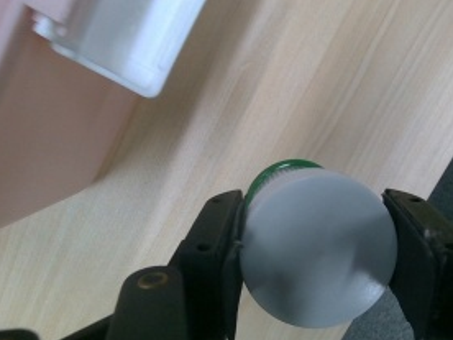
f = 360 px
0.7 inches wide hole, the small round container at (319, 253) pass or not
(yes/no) no
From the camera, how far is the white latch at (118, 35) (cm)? 10.2 centimeters
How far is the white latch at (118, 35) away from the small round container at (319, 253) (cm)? 8.4 centimeters
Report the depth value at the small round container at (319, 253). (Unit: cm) 8.8 centimeters
